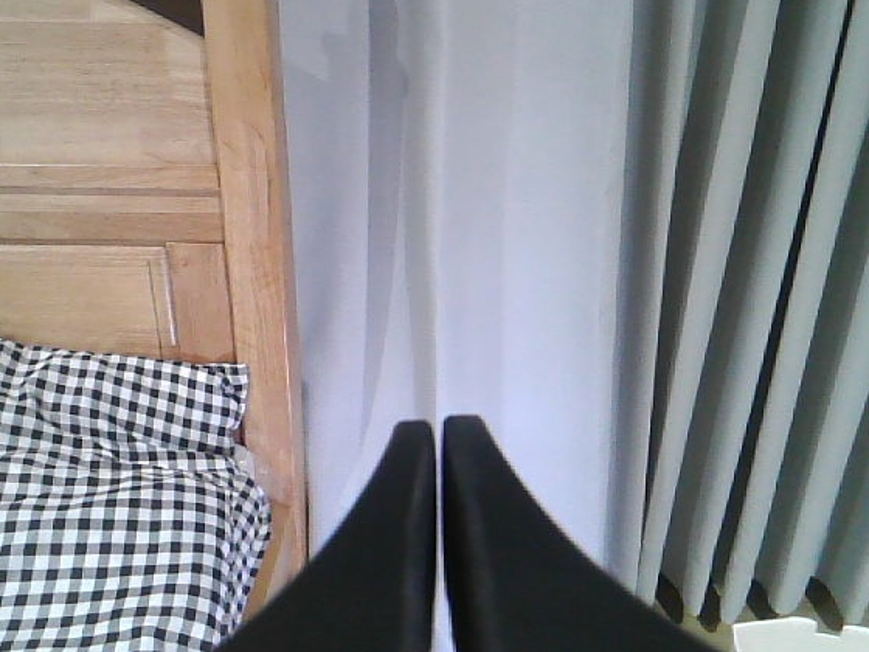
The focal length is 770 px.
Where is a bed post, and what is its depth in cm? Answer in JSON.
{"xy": [250, 235], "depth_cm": 81.8}
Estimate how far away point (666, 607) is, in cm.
132.6
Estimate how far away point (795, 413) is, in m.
1.171
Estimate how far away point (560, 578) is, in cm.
7.5
